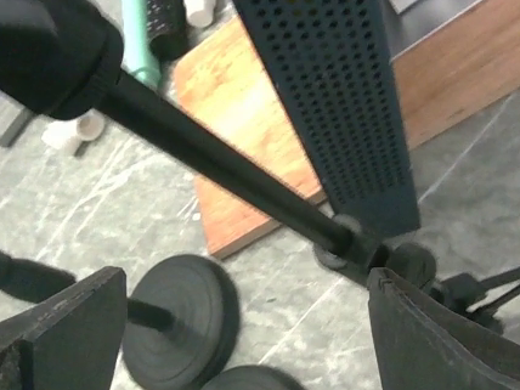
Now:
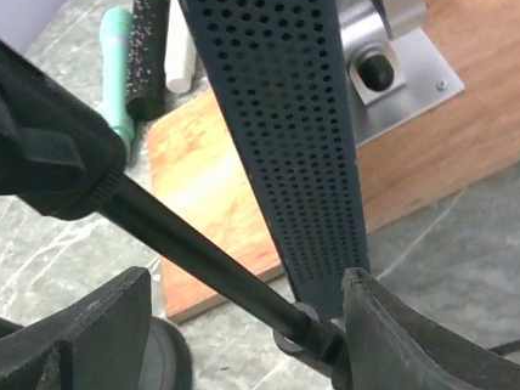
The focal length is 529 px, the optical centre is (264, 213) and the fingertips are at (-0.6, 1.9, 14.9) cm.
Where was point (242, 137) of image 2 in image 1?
[268, 52]
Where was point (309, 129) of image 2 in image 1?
[339, 36]
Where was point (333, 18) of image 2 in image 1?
out of view
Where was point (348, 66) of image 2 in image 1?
out of view
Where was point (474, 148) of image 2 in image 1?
out of view
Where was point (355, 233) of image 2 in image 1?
[395, 144]
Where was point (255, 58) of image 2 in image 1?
out of view
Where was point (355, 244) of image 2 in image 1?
[395, 157]
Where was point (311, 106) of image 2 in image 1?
[339, 9]
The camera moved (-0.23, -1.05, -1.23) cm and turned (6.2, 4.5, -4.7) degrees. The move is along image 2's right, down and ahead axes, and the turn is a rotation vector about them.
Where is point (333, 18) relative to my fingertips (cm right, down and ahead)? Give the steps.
Match in image 1: out of view, so can't triangulate
Depth by eye ≈ 15.6 cm
Right of the camera = (x − centre x) × depth ÷ focal length = (333 − 264) × 15.6 ÷ 529 = 2.0 cm
Down from the camera = (y − centre y) × depth ÷ focal length = (18 − 213) × 15.6 ÷ 529 = -5.8 cm
Offset = (right, down, depth) − fingertips = (2.0, -5.8, 15.6) − (-0.6, 1.9, 14.9) = (2.6, -7.7, 0.7) cm
Between the fingers? no
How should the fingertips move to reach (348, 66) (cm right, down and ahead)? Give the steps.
Match in image 1: out of view, so can't triangulate
Depth by eye ≈ 37.0 cm
Right of the camera = (x − centre x) × depth ÷ focal length = (348 − 264) × 37.0 ÷ 529 = 5.9 cm
Down from the camera = (y − centre y) × depth ÷ focal length = (66 − 213) × 37.0 ÷ 529 = -10.3 cm
Offset = (right, down, depth) − fingertips = (5.9, -10.3, 37.0) − (-0.6, 1.9, 14.9) = (6.5, -12.2, 22.1) cm
Between the fingers? no
